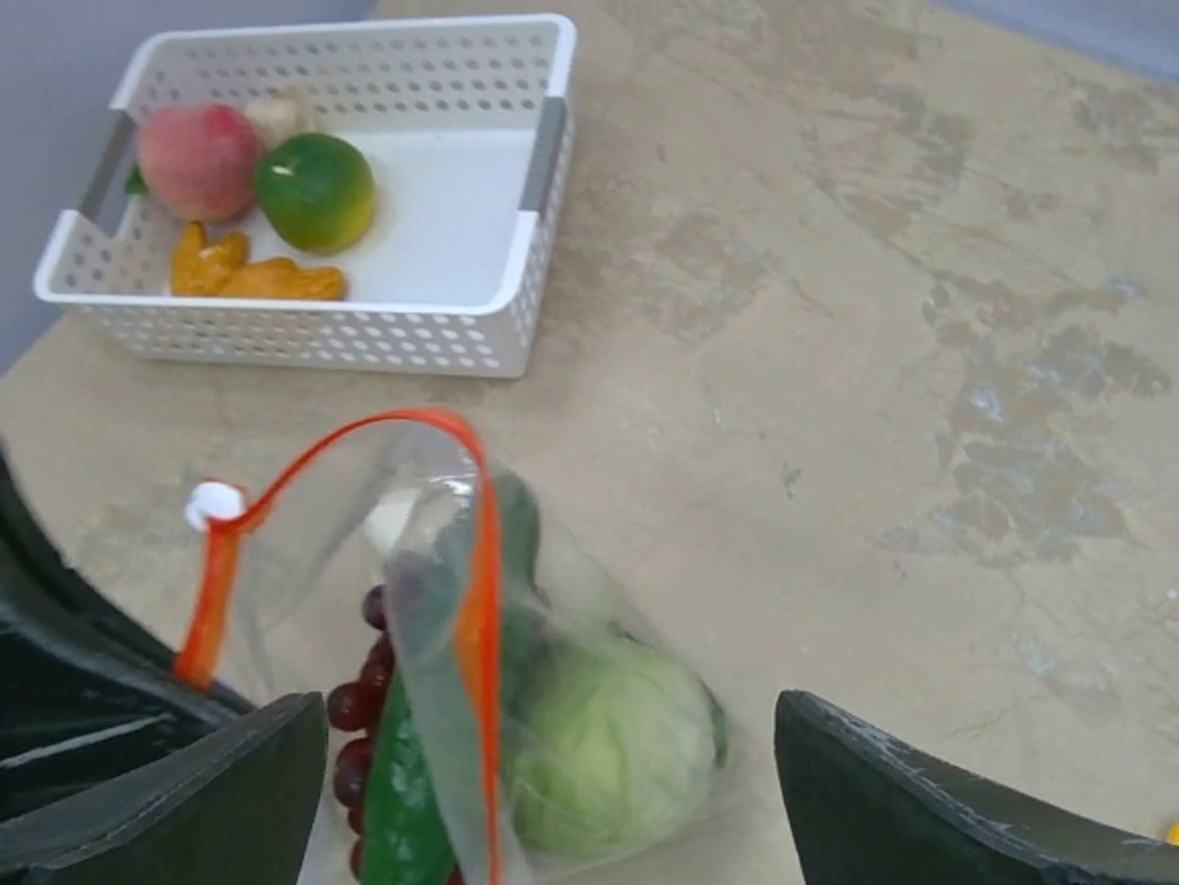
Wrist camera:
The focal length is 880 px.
A gripper closing on the green round fruit needs an opening of about 0.072 m.
The depth of the white basket is 0.477 m.
Taking depth into account, the leafy cabbage at pixel (605, 746) and the white basket at pixel (492, 343) are 0.235 m apart.
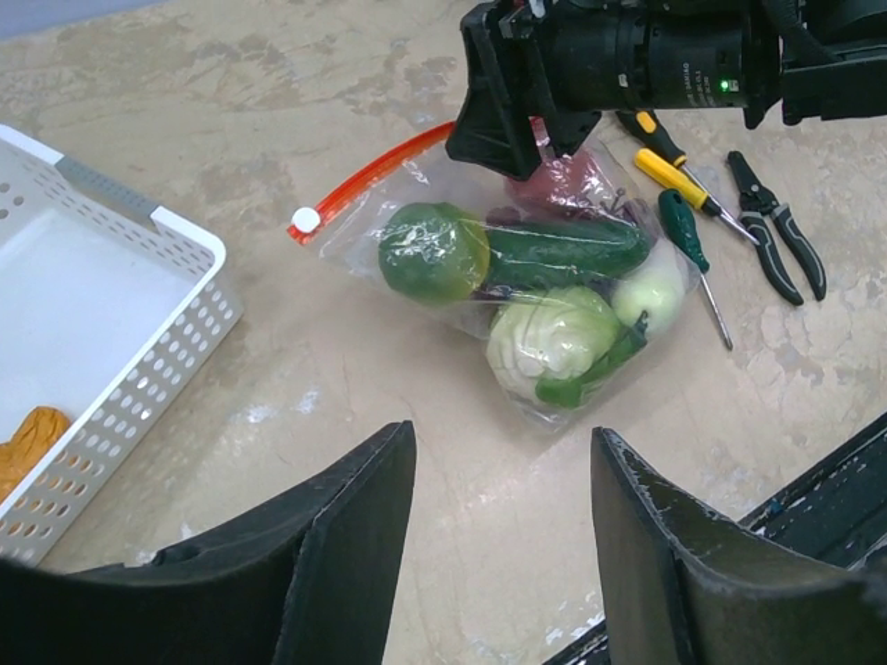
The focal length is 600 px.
The depth of the leafy cabbage is 0.406 m.
Taking depth into account, the leafy cabbage at pixel (555, 333) and the green round fruit at pixel (434, 252) are 0.096 m apart.
